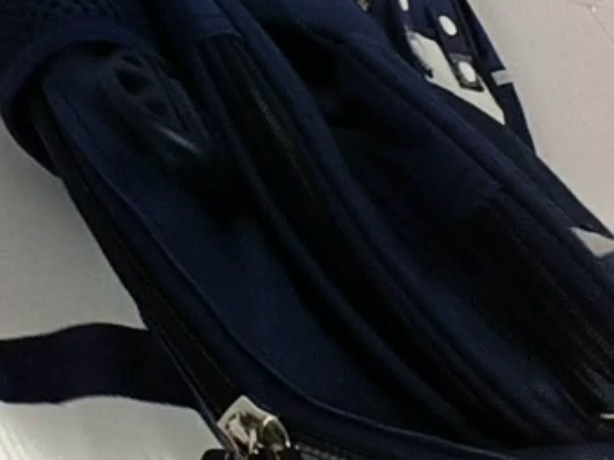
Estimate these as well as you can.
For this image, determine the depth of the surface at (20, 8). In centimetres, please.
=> around 13.0 cm
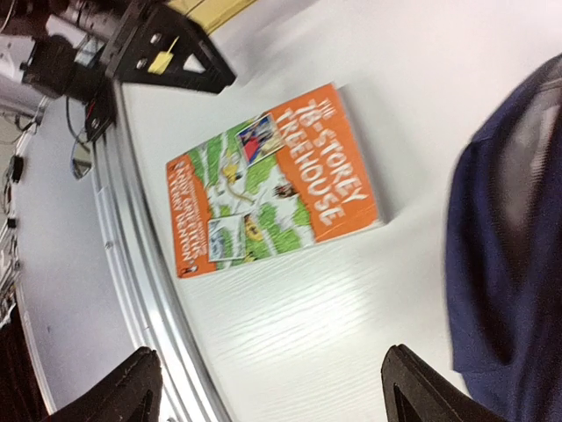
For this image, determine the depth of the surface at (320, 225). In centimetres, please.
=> around 22.5 cm
